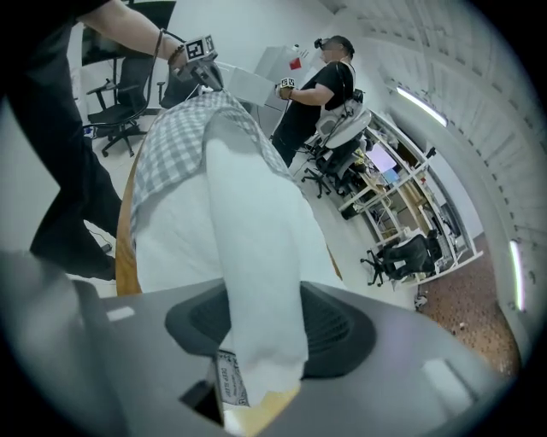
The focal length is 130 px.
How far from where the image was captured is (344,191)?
7.211ft

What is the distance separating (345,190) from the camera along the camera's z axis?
2.191 meters
